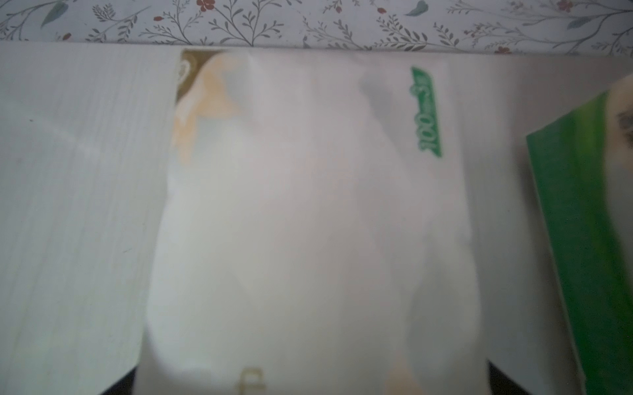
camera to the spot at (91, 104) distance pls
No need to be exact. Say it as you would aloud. five inches
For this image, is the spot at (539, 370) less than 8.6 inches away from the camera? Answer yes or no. yes
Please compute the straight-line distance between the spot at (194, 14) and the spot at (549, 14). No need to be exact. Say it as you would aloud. fourteen inches
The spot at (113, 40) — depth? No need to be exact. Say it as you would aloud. nine inches
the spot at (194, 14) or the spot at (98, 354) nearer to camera the spot at (98, 354)
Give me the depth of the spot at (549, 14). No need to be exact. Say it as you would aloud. nine inches
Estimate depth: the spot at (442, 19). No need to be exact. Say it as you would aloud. nine inches
